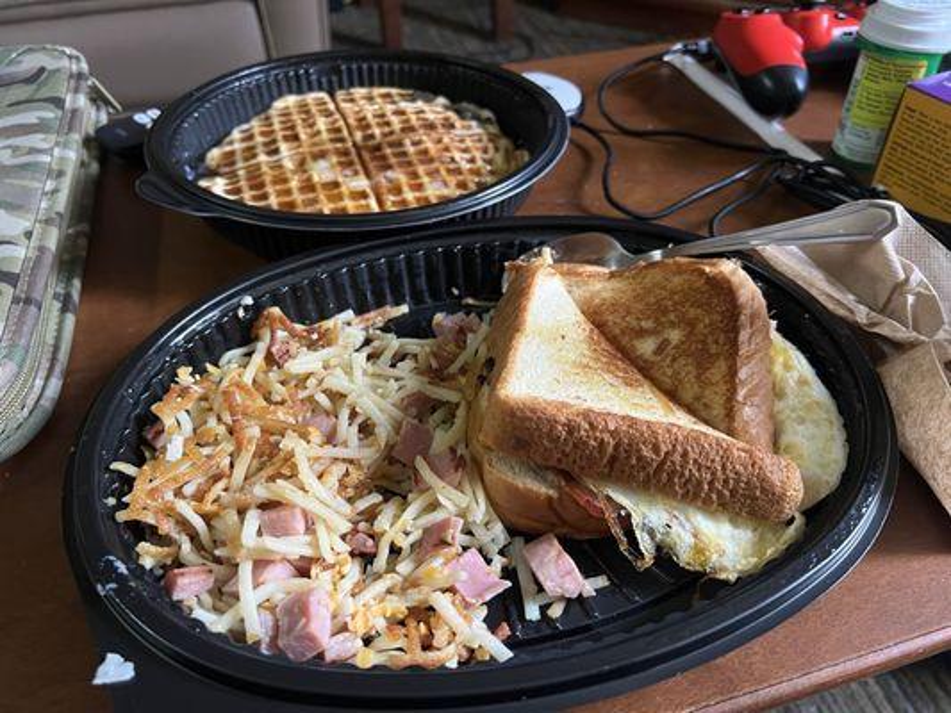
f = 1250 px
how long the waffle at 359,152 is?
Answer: 17.0 centimetres
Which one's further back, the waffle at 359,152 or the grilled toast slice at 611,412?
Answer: the waffle
